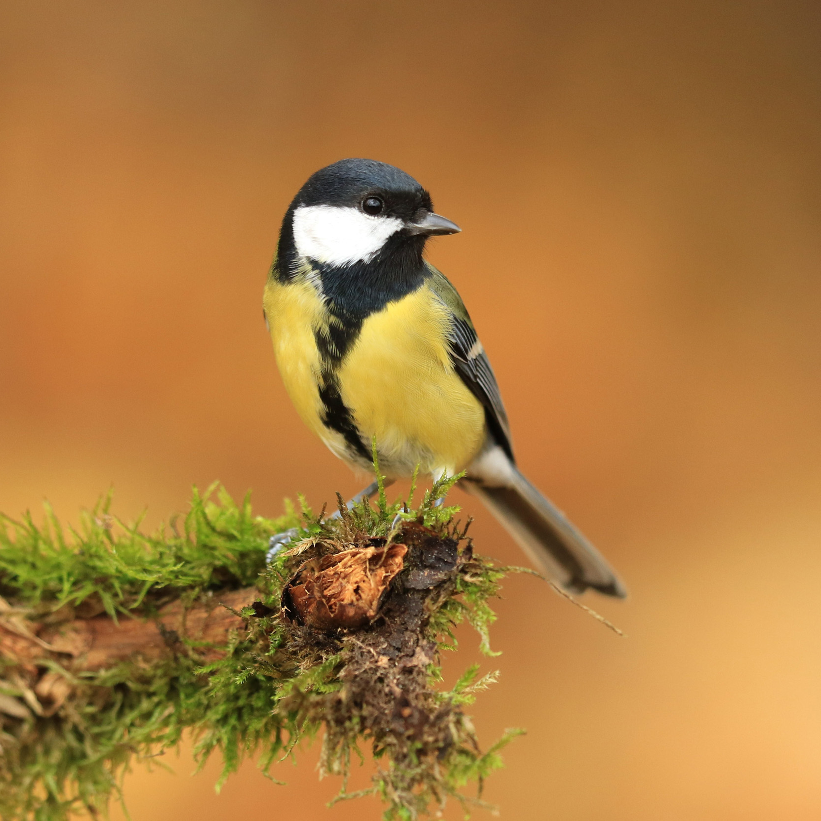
Depth estimate for the bird at pixel (400, 358), please.
A. 17.0 centimeters
B. 27.5 centimeters

B.

Is point (380, 387) less than 10 centimeters away from where the picture was taken?
A. No
B. Yes

A.

what depth is point (386, 598) at
A. 11.4 centimeters
B. 22.0 centimeters
C. 42.2 centimeters

B.

How far does the camera sit from point (365, 301)?
A. 27.6 centimeters
B. 43.2 centimeters

A.

